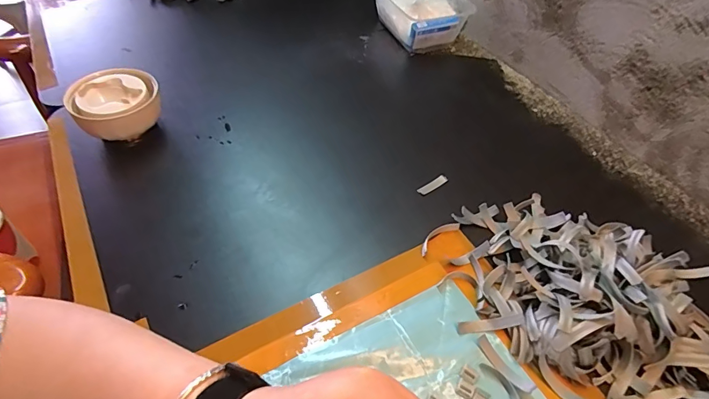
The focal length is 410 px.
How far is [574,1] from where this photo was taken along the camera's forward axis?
497mm

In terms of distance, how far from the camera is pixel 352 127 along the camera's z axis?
1.617 ft

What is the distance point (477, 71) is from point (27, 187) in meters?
0.973

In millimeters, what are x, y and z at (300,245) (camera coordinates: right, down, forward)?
(-50, 43, 388)

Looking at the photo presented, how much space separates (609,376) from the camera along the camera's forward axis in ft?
1.045

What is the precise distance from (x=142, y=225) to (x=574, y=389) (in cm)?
39.6

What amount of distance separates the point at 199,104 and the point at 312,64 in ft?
0.554

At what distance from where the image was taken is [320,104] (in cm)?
52.9

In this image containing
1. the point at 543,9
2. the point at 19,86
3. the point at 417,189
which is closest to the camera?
the point at 417,189

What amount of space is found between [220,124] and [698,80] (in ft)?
1.681

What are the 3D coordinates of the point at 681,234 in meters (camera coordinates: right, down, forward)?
(0.331, 0.036, 0.417)

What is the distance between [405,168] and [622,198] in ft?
0.782

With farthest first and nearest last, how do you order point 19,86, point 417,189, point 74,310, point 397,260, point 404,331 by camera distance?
point 19,86 > point 417,189 > point 397,260 > point 404,331 > point 74,310

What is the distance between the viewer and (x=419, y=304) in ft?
1.158

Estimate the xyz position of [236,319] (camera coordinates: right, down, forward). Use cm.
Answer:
(-9.6, 9.8, 33.9)

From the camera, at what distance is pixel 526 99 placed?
0.559 metres

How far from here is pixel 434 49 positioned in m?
0.635

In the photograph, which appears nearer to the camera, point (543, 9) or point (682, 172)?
point (682, 172)

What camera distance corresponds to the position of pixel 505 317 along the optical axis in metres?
0.338

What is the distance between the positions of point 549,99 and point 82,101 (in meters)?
0.572

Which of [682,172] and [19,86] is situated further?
[19,86]

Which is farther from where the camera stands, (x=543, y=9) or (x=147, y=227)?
(x=543, y=9)

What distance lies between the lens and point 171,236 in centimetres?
38.7
